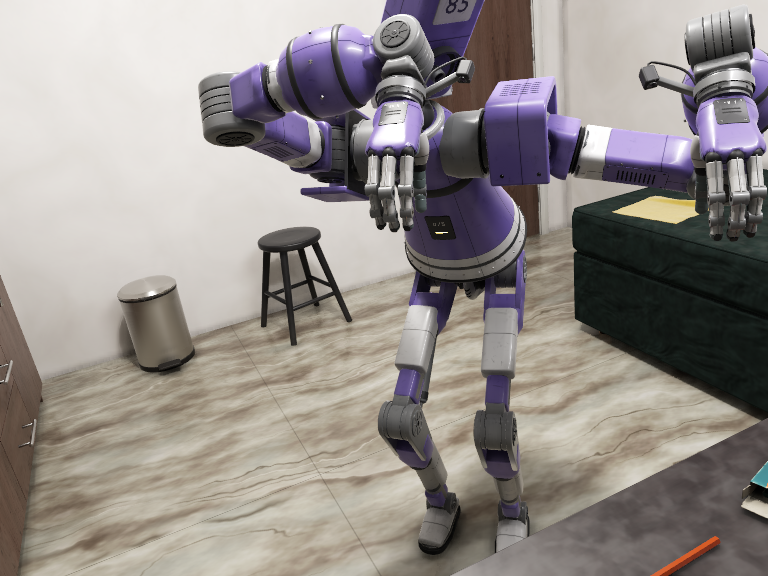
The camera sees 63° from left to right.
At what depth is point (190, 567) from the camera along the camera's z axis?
1.654 metres

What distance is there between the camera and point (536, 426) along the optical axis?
6.640 feet

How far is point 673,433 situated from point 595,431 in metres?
0.227

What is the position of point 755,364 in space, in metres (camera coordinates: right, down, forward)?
(1.099, 0.226, 1.839)

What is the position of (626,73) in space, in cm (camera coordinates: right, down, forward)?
(121.5, -107.5, 311.4)

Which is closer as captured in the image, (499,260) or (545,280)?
(499,260)

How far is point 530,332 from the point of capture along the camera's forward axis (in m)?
2.630

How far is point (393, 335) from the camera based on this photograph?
9.103 ft

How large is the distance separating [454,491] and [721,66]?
1.368 m

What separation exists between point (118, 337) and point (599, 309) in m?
2.142

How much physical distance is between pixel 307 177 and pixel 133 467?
1.573 metres

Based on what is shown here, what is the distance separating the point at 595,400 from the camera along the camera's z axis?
2.115 meters

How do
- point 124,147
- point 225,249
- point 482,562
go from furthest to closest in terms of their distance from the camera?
point 225,249 → point 124,147 → point 482,562

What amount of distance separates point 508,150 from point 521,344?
5.328ft

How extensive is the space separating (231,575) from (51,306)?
169.9 centimetres

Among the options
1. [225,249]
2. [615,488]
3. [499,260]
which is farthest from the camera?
[225,249]

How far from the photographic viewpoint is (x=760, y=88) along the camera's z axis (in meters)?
0.788

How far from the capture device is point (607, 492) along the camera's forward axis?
5.604 feet

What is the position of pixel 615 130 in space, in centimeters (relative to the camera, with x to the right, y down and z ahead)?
(38.6, -26.3, 103.7)

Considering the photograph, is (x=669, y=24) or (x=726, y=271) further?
(x=669, y=24)

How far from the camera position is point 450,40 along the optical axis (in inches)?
38.98

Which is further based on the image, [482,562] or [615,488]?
[615,488]

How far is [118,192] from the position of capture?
2.726 m
